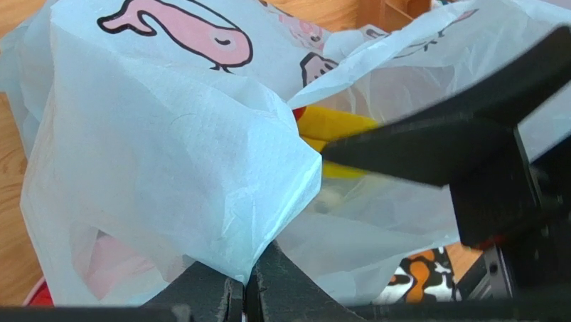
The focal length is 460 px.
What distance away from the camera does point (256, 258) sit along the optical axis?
10.4 cm

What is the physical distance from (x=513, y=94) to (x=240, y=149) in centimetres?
12.6

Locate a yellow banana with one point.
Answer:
[333,125]

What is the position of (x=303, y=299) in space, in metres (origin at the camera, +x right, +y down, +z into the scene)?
(0.003, 0.025, 0.084)

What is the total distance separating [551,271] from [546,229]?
0.071 ft

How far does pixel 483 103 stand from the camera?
194 millimetres

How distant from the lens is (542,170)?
21.9 centimetres

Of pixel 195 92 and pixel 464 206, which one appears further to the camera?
pixel 464 206

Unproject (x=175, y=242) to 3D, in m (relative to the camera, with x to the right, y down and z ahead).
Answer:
(-0.027, 0.020, 0.113)

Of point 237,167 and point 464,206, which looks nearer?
point 237,167

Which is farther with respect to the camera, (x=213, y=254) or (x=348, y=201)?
(x=348, y=201)

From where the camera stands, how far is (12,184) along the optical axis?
36.5 centimetres

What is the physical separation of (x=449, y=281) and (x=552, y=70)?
1.349 feet

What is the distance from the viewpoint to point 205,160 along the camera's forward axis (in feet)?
0.374

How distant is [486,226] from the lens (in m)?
0.223

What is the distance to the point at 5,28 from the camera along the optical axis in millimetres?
394

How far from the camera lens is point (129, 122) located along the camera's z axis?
12.7 centimetres

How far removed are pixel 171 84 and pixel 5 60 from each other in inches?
13.15
